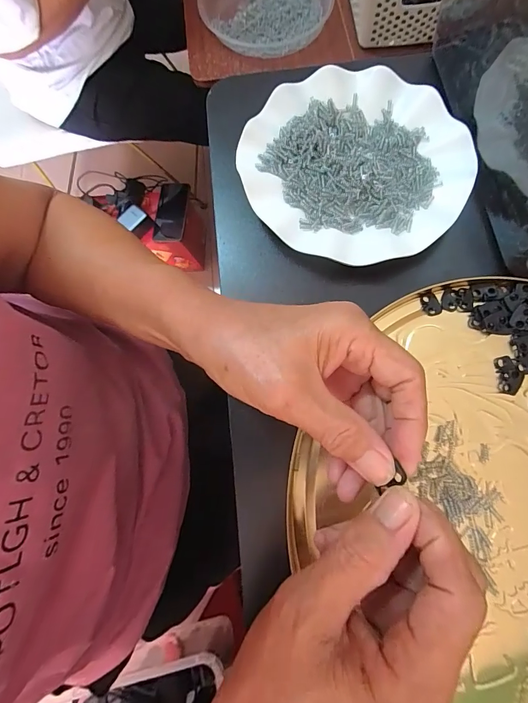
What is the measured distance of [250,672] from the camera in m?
0.172

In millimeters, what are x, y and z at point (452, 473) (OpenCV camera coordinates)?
(128, 77, 246)

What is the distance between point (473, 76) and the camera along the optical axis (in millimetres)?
237

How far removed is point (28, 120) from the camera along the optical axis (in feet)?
2.599

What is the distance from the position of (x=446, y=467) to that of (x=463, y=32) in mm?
346

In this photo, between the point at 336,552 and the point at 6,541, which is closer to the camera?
the point at 336,552

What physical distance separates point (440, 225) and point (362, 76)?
0.525ft

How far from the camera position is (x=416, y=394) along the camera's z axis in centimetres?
17.0

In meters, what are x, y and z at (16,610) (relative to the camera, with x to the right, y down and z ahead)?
(-0.121, 0.124, 0.233)

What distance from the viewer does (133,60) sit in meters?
0.728

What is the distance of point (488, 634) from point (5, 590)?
265 mm

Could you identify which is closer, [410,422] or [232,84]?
[410,422]

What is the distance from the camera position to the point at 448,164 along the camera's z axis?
258 mm

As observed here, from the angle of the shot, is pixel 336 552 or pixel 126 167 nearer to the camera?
pixel 336 552

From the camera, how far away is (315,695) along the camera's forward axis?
15.3 centimetres

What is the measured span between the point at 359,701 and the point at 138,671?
0.468m

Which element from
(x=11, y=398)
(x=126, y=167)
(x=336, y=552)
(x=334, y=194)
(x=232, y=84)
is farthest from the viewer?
(x=126, y=167)

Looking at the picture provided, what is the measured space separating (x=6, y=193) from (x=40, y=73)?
25.50 inches

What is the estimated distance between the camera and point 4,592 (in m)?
0.227

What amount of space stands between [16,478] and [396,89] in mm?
387

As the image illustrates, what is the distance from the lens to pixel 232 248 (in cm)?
31.3

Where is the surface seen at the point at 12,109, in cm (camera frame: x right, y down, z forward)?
(-53.1, -53.3, 77.6)

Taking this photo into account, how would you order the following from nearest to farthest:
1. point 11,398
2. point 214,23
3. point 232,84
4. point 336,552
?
point 336,552 → point 11,398 → point 232,84 → point 214,23
